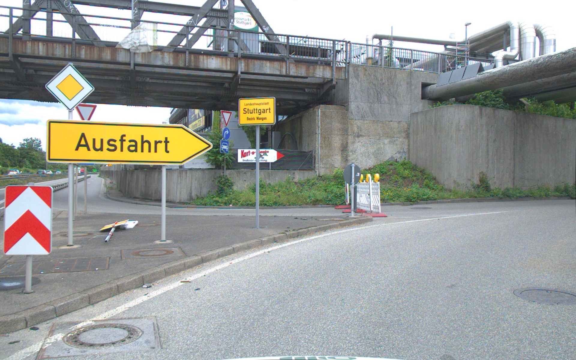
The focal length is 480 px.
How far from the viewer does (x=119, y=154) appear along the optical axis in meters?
9.17

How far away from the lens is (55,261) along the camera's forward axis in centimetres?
549

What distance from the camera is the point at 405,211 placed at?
17008 millimetres

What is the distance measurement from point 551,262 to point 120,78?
2199cm

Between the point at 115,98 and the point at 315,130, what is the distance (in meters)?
12.3

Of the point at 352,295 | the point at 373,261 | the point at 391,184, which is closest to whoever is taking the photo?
the point at 352,295

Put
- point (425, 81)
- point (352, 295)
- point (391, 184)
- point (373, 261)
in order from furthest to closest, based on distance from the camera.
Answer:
point (425, 81), point (391, 184), point (373, 261), point (352, 295)

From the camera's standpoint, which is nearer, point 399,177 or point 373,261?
point 373,261

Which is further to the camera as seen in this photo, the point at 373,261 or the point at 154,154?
the point at 154,154

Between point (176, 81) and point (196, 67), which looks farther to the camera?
point (176, 81)

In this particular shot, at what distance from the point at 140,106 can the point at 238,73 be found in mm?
9695

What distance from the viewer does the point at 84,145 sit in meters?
8.98

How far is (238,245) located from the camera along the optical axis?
9.14 m

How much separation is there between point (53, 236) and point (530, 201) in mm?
19432

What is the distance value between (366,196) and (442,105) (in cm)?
1038

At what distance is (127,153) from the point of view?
30.2 ft

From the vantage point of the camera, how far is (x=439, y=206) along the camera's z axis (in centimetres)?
1885

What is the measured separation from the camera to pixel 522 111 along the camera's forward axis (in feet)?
79.7

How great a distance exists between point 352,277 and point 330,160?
18.3m

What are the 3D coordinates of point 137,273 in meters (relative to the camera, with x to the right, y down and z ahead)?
(-2.18, 1.29, 6.80)

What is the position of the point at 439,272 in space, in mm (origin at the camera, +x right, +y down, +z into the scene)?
(2297, 1426, 7596)

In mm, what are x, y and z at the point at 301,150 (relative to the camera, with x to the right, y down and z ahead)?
(451, -1292, 24946)

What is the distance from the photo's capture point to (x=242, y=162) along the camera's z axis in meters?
24.1
